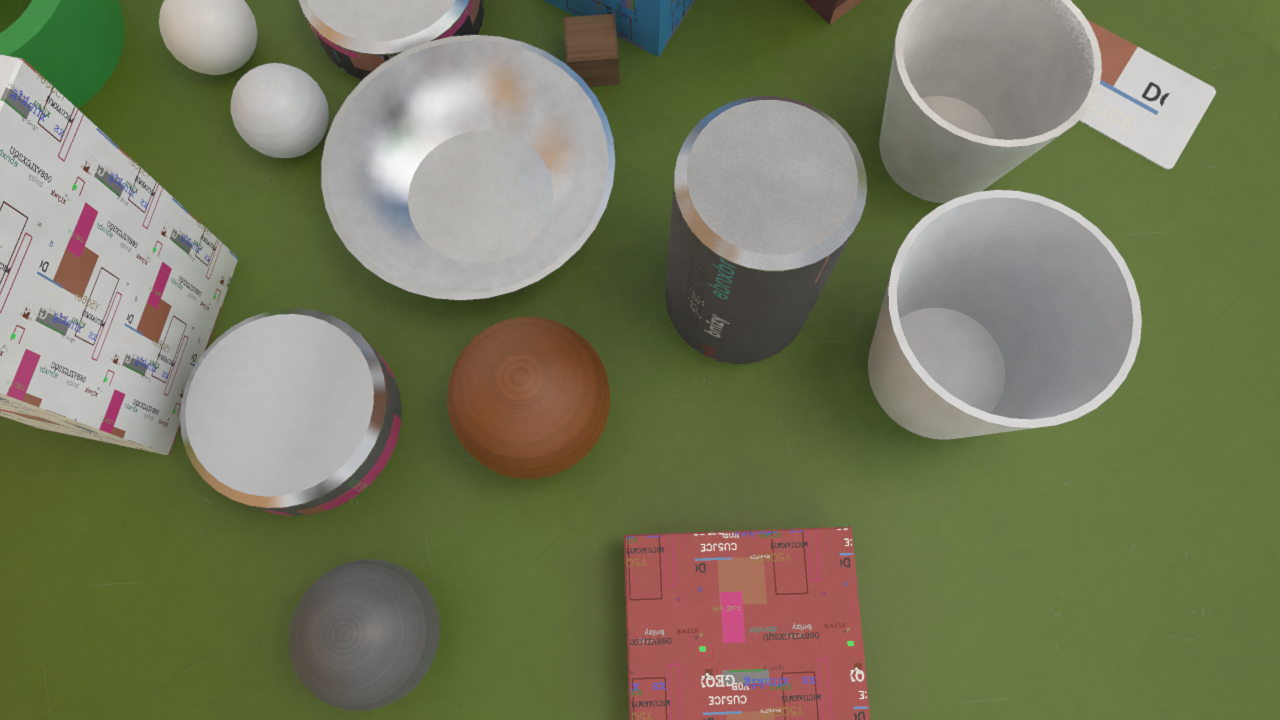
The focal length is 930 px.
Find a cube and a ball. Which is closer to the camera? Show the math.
Cube: at (593, 48), depth ~ 44.1 cm
Ball: at (364, 635), depth ~ 33.7 cm
Comparison: 33.7 < 44.1
Closer to the camera: ball
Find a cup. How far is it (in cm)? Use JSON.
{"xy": [982, 90], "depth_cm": 44.5}
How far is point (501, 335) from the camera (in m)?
0.364
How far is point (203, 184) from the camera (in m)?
0.448
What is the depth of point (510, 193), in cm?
44.2
